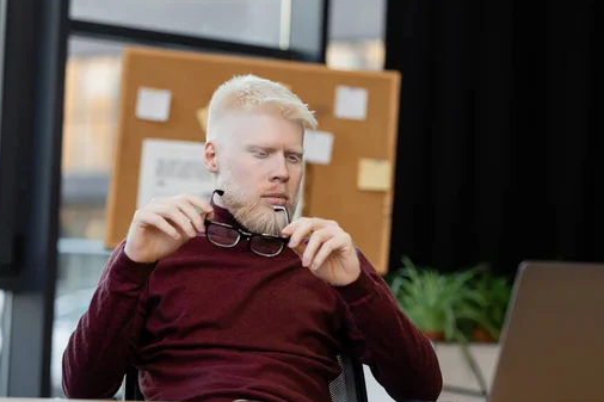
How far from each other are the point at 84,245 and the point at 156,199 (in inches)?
95.5

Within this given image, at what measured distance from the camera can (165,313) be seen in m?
1.94

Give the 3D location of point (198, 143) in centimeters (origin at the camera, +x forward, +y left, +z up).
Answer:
(363, 35, 20)

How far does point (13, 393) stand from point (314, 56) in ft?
5.59

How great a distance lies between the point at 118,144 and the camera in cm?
354

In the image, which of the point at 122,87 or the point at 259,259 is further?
the point at 122,87

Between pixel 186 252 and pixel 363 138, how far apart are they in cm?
188

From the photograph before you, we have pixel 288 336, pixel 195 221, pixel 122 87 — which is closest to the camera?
pixel 195 221

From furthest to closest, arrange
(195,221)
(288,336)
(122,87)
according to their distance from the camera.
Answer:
(122,87), (288,336), (195,221)

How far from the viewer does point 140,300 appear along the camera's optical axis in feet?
6.41

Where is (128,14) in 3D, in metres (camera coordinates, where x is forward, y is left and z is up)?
(3.97, 0.65, 0.70)

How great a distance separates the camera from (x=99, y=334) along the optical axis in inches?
69.9

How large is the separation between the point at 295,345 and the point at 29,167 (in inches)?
79.7

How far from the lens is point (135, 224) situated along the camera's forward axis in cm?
160

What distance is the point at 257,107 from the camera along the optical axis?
6.71 feet

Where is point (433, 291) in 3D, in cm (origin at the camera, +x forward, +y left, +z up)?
(400, -50, -34)

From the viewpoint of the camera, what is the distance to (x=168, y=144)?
359cm

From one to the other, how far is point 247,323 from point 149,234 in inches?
14.2

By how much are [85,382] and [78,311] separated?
203 centimetres

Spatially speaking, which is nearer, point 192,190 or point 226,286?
point 226,286

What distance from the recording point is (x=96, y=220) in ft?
12.9

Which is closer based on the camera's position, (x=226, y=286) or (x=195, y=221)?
(x=195, y=221)

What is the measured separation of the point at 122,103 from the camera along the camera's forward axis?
3.55 meters
